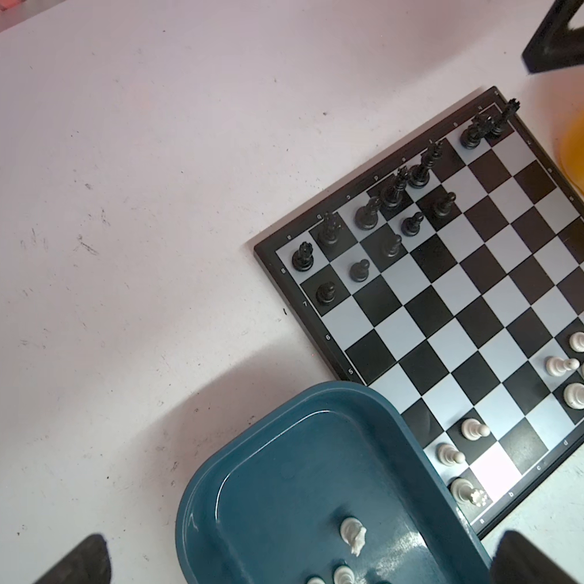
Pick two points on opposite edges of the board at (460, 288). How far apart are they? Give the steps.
Actual size ≈ 28.6 cm
Edges: (367, 166), (579, 444)
Apparent size = √((579 − 367)² + (444 − 166)²) = 350 px
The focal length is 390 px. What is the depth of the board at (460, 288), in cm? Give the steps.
Depth = focal length × actual size / apparent size = 390 × 28.6 / 350 = 31.9 cm
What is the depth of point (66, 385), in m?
0.307
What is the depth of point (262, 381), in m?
0.321
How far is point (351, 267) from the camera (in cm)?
32.8
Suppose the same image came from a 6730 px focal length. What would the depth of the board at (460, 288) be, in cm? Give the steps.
Depth = focal length × actual size / apparent size = 6730 × 28.6 / 350 = 549.9 cm
